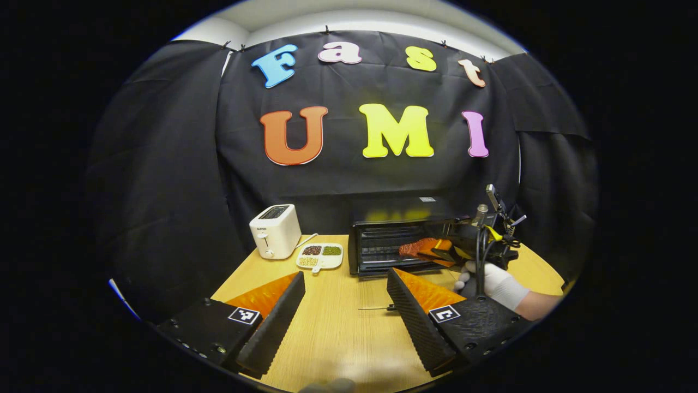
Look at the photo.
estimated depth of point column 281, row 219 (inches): 20.1
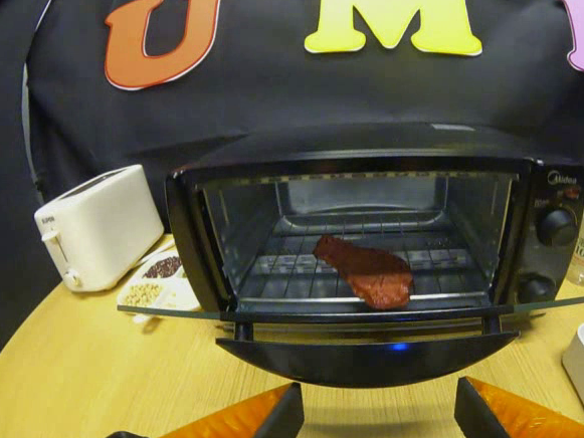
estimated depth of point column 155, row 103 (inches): 21.9
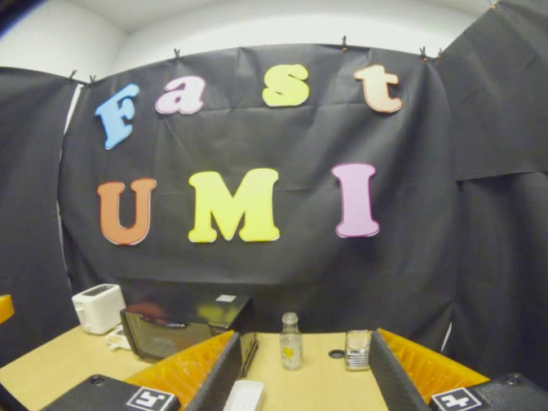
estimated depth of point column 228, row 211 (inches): 38.8
